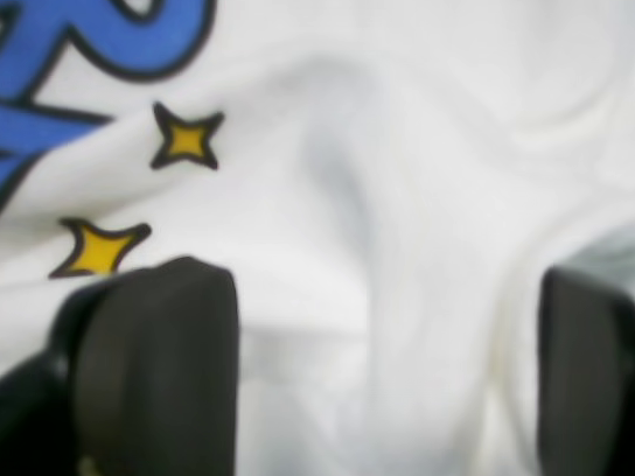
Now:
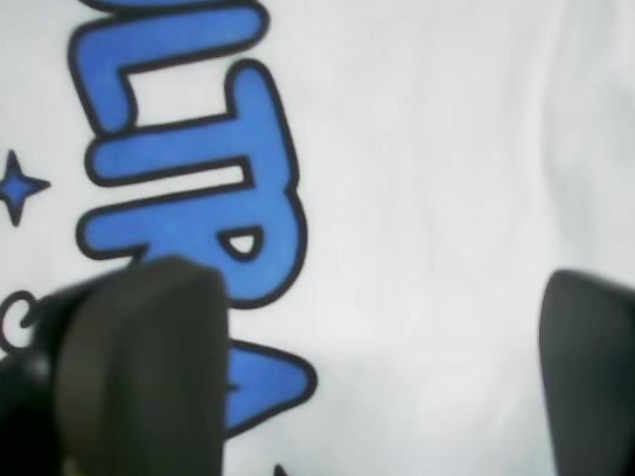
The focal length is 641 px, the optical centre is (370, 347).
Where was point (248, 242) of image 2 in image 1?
out of view
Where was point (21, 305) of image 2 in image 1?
out of view
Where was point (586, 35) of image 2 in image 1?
out of view
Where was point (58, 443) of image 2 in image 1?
on the gripper
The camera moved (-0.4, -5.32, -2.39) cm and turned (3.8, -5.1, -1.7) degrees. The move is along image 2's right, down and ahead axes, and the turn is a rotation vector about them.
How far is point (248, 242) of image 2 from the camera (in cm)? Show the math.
Match in image 1: out of view, so can't triangulate
Depth by eye ~ 22.4 cm
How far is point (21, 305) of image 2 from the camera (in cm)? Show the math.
Match in image 1: out of view, so can't triangulate
Depth by eye ~ 23.7 cm
